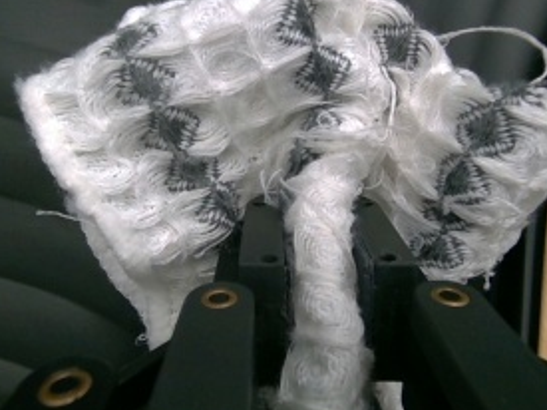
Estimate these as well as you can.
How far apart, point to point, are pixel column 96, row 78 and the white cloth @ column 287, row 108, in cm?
4.6 centimetres.
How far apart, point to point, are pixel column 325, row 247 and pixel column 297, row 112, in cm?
3.5 centimetres.
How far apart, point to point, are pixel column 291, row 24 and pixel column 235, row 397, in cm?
7.7 centimetres.
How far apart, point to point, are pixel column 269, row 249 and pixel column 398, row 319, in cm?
2.7 centimetres.
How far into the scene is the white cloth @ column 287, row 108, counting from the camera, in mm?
101 millimetres.
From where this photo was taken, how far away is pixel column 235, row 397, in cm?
5.2 centimetres.
